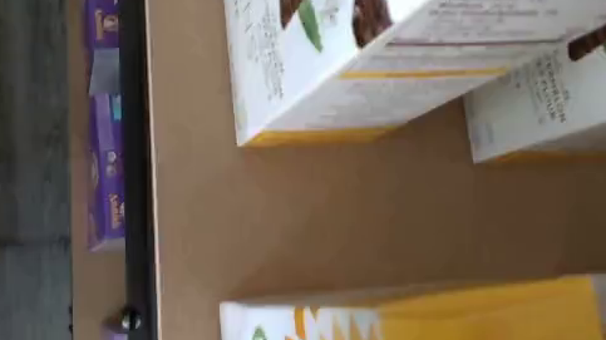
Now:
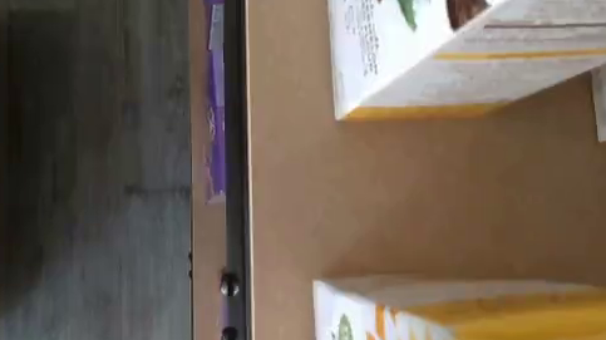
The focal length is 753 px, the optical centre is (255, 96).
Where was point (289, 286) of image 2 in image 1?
[196, 311]
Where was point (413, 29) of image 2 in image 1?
[319, 51]
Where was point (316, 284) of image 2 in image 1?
[224, 306]
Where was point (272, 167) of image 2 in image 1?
[178, 194]
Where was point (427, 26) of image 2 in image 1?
[333, 47]
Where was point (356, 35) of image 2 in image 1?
[259, 63]
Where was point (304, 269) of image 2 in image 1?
[211, 293]
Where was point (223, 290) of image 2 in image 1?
[125, 324]
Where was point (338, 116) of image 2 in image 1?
[240, 142]
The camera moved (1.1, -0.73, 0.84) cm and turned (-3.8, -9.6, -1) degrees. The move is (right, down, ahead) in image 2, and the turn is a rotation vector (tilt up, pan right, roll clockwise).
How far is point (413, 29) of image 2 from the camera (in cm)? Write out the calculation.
Same point in image 1: (319, 51)
Lens distortion: small
With the camera's turn undone = (319, 51) rotated by (3.8, 9.6, 1) degrees = (451, 1)
Shift in x = 451 − 413 = 38 px
Pixels from centre = 451 − 255 = 196 px
Depth = (focal length × move right − pixels from centre × move ahead) / shift = (753 × 1.1 − 196 × 0.84) / 38 = (828.3 − 164.64) / 38 = 663.66 / 38 = 17.5 cm
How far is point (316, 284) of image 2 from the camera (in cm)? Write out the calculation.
Same point in image 1: (224, 306)
Lens distortion: small
With the camera's turn undone = (224, 306) rotated by (3.8, 9.6, 1) degrees = (347, 255)
Shift in x = 347 − 316 = 31 px
Pixels from centre = 347 − 255 = 92 px
Depth = (focal length × move right − pixels from centre × move ahead) / shift = (753 × 1.1 − 92 × 0.84) / 31 = (828.3 − 77.28) / 31 = 751.02 / 31 = 24.2 cm
